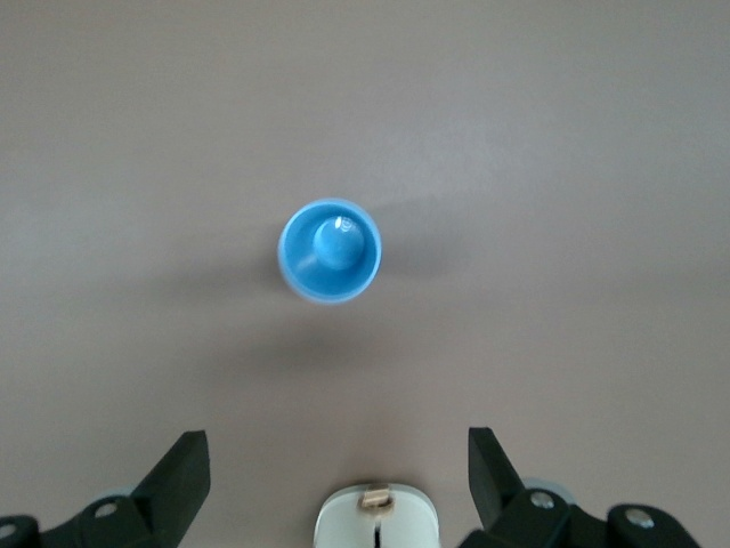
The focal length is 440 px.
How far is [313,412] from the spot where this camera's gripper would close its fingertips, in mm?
344

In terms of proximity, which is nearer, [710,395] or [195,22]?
[195,22]

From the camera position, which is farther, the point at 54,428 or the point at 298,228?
the point at 54,428

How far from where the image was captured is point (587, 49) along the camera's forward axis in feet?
1.423

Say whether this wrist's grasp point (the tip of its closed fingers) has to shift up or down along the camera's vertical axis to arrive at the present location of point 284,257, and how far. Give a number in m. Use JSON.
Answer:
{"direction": "up", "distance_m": 0.075}

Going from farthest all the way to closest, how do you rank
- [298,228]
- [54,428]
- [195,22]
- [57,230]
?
[54,428], [57,230], [195,22], [298,228]

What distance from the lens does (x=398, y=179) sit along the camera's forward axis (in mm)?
456

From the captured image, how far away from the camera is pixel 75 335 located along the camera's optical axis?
19.02 inches

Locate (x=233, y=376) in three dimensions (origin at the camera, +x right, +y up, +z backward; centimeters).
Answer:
(-14.9, -11.1, -48.7)

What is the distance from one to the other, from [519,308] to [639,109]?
0.767 feet

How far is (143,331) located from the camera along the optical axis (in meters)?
0.481

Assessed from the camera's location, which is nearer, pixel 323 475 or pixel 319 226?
pixel 319 226

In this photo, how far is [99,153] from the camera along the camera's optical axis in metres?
0.455

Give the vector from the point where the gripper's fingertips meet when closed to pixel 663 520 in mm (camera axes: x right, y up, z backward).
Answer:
(74, 8, 70)

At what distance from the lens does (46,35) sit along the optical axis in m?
0.439

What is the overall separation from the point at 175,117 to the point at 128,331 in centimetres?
23.6

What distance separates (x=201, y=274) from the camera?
472mm

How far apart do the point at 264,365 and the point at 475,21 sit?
417 mm

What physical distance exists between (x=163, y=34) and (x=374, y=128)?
0.756 feet

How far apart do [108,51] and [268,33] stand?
0.163 m

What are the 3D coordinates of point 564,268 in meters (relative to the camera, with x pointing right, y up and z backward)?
(0.207, 0.007, -0.465)

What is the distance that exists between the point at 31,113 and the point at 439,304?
0.468 m

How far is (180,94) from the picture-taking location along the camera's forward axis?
44.6 cm

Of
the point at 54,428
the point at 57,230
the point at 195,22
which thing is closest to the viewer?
the point at 195,22

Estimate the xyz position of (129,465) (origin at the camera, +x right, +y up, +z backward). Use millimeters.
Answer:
(-275, -218, -504)

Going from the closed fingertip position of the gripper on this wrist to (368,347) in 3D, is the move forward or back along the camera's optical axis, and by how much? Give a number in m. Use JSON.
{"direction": "forward", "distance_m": 0.316}

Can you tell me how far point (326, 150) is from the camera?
0.453 meters
